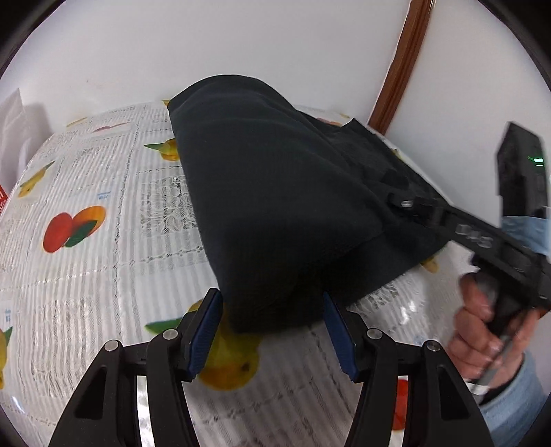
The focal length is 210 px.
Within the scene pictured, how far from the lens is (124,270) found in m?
0.123

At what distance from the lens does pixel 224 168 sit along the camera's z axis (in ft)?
0.420

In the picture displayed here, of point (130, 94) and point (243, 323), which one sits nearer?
point (243, 323)

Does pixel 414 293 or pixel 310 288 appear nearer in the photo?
pixel 310 288

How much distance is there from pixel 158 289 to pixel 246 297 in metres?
0.064

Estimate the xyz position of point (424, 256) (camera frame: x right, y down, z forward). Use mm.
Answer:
(169, 20, 191)

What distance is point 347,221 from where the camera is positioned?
12.3 centimetres

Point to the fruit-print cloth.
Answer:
(86, 240)

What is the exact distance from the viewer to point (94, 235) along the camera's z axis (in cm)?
13.2

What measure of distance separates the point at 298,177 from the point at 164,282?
0.362 ft

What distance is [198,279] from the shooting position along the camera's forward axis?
134 millimetres

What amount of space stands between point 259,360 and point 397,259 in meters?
0.151

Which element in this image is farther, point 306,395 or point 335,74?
point 335,74

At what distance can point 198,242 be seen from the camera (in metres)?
0.152

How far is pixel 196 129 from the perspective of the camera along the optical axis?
15.2cm

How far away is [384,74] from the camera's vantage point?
46.0 centimetres

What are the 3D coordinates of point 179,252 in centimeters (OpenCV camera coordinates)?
(-6.6, 1.0, 14.2)

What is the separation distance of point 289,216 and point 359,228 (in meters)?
0.046

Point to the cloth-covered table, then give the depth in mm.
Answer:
(103, 240), 132 mm
